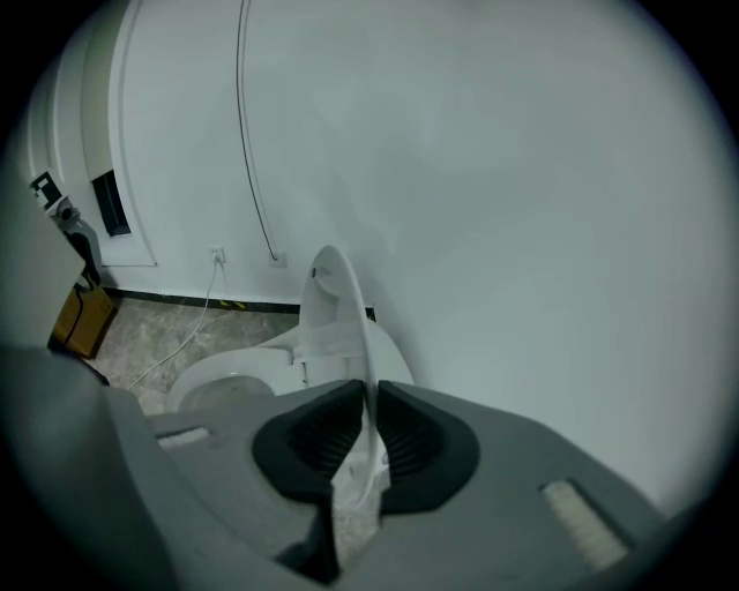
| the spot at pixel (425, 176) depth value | 61.1 centimetres. |
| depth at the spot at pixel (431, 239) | 58.1 centimetres. |
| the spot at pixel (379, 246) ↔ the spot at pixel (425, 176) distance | 40.0 centimetres. |
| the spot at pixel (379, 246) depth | 88.6 centimetres. |
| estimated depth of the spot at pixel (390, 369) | 33.7 centimetres. |
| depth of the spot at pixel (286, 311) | 107.8 centimetres. |
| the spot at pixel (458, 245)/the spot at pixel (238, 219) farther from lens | The spot at pixel (238, 219). |
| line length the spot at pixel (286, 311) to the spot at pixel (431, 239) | 95.6 centimetres. |
